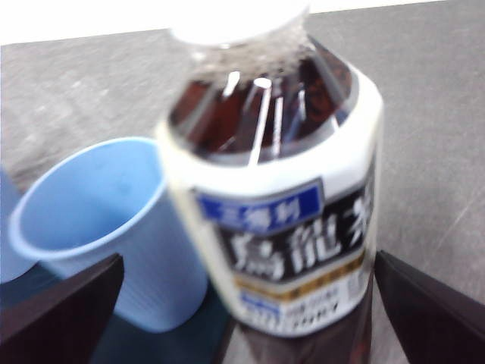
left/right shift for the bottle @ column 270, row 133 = Right by 0.004 meters.
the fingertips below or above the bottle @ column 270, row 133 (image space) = Below.
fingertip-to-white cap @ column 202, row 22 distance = 0.080 meters.
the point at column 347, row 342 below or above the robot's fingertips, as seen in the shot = Below.
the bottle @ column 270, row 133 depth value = 0.087 meters.
